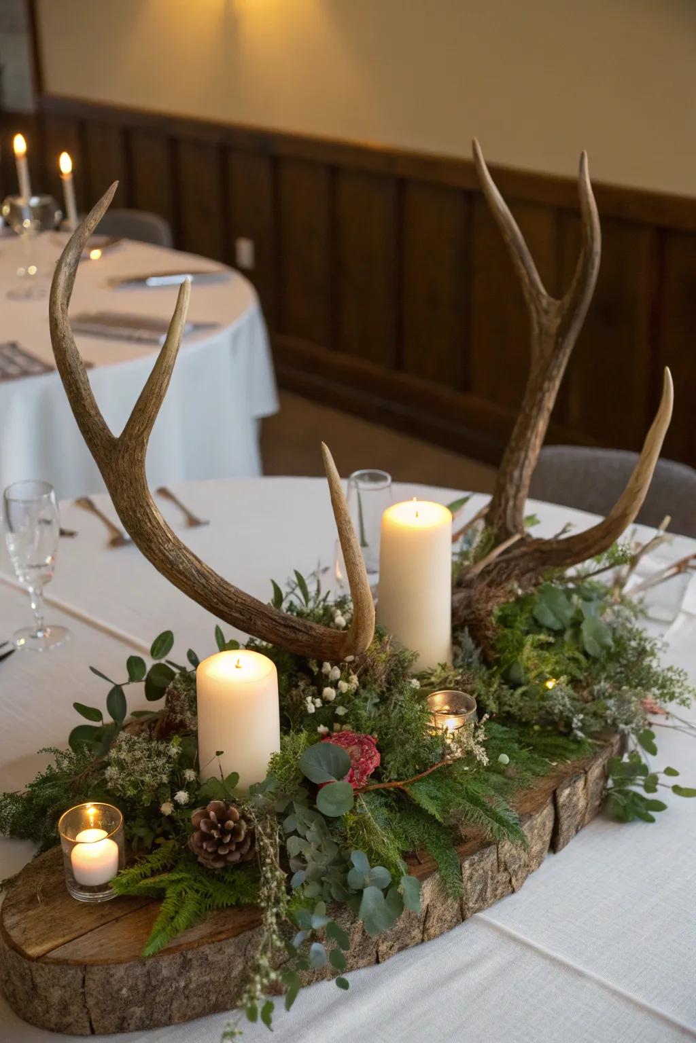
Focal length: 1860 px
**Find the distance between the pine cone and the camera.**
~1.39 meters.

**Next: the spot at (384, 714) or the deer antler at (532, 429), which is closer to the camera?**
The spot at (384, 714).

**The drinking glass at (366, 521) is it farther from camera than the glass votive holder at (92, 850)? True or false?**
True.

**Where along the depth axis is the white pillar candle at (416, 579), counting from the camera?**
~1.57 meters.

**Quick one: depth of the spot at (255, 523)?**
~2.12 meters.

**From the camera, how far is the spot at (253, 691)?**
~1.40 meters.

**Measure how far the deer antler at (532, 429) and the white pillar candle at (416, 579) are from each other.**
~0.28 meters.

